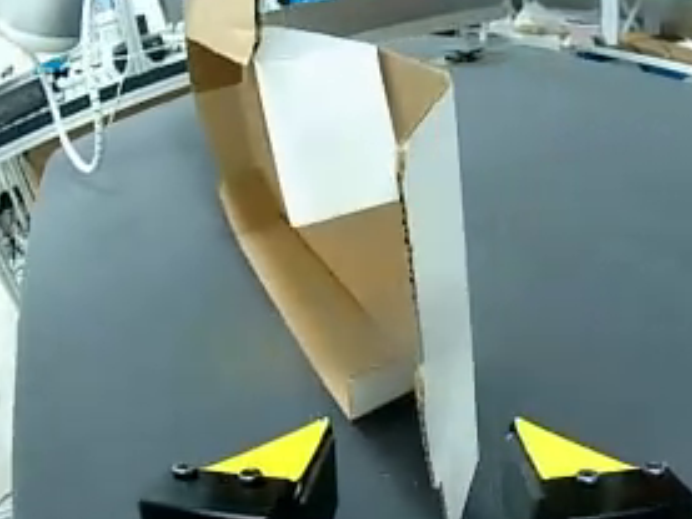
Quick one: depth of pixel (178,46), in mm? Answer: From the viewpoint of this photo, pixel (178,46) is 1543 millimeters away.
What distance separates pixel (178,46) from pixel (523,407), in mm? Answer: The distance separating pixel (178,46) and pixel (523,407) is roughly 1661 millimeters.
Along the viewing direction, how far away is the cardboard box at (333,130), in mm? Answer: The camera is separated from the cardboard box at (333,130) by 140 millimeters.
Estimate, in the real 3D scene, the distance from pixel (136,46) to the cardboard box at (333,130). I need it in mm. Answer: The estimated distance from the cardboard box at (333,130) to pixel (136,46) is 1394 millimeters.
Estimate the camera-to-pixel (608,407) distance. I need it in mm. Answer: In camera coordinates, pixel (608,407) has a depth of 179 millimeters.
